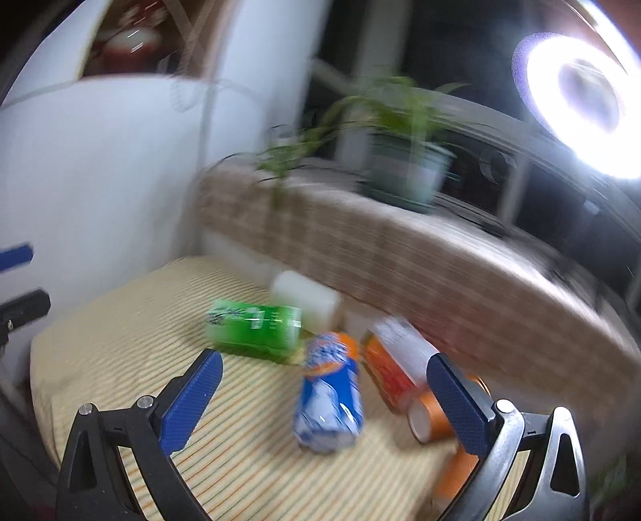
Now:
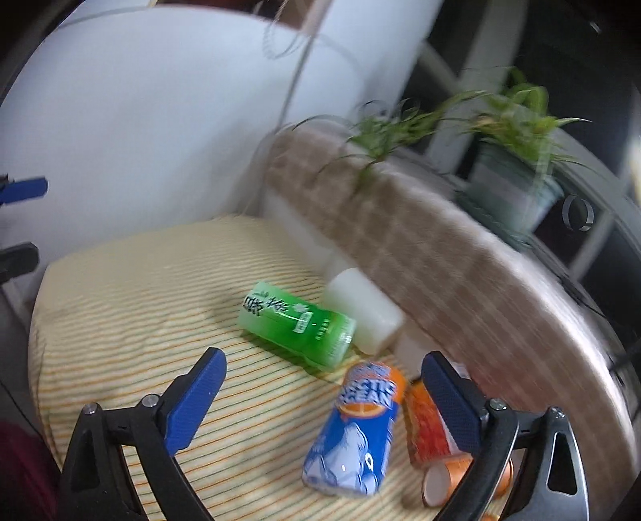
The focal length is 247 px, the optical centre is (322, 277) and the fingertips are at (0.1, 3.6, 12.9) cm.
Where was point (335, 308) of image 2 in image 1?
[281, 304]
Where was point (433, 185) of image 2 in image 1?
[339, 183]
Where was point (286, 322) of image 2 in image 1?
[244, 324]
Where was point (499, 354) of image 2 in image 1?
[429, 297]
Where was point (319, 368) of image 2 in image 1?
[283, 354]
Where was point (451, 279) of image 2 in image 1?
[366, 252]
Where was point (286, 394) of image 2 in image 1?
[263, 384]
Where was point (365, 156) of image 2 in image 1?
[274, 178]
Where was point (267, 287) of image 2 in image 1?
[223, 302]
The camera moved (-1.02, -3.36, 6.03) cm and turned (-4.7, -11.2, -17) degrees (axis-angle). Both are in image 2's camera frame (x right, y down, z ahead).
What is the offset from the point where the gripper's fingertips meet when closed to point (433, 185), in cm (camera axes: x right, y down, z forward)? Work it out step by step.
In image 1: (339, 183)
Lens distortion: too large to triangulate
Depth: about 28.9 cm
Right of the camera: about 14.8 cm
Down from the camera: about -12.3 cm
From the fingertips = (right, down, depth) - fingertips = (14.8, -12.3, 28.9) - (0.1, 3.6, 12.9) = (14.7, -15.9, 16.0) cm
Between the fingers? no
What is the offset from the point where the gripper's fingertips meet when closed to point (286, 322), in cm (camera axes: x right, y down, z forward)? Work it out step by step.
In image 1: (244, 324)
Lens distortion: small
With the camera's turn undone = (244, 324) rotated by (4.7, 11.2, 17) degrees = (288, 285)
Shift in y = 285 - 322 = -37 px
Pixels from centre = 285 - 277 = 8 px
Depth = (focal length * move down - pixels from centre * move ahead) / shift = (247 * (-3.36) - 8 * 6.03) / (-37) = (-829.92 - 48.24) / (-37) = -878.16 / (-37) = 23.7 cm
Right of the camera: about -3.6 cm
Down from the camera: about 4.4 cm
From the fingertips = (right, down, depth) - fingertips = (-3.6, 4.4, 23.7) - (0.1, 3.6, 12.9) = (-3.7, 0.8, 10.8) cm
Between the fingers? no
